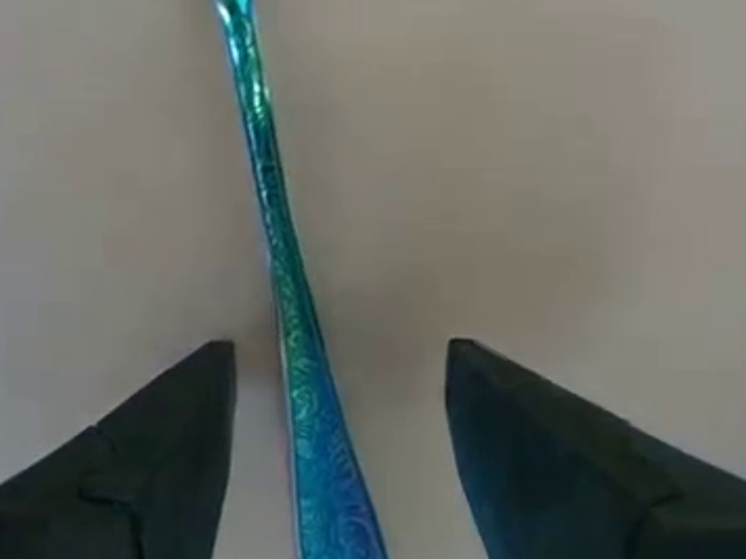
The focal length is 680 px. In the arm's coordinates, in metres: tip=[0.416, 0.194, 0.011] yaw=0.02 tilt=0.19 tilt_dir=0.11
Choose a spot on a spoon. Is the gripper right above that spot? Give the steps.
Spoon: pixel (340, 553)
Where the gripper would land: (339, 364)
Gap right in the image ≈ 0.001 m
Gap up in the image ≈ -0.038 m
Image right, in the arm's axes = (cos(yaw), sin(yaw)) = (cos(0.02), sin(0.02)) = (1.000, 0.020)
Image up, in the arm's axes = (-sin(yaw), cos(yaw)) = (-0.020, 1.000)
Move = gap right × image right + gap up × image up = 0.001 × (1.000, 0.020) + (-0.038) × (-0.020, 1.000) = (0.002, -0.038) m
Goal = tip + move = (0.416, 0.194) + (0.002, -0.038) = (0.418, 0.156) m
Distance to move = √(0.002² + (-0.038)²) = 0.038 m
Lined up (within 0.02 m)? 0.038 ≥ 0.02, so no
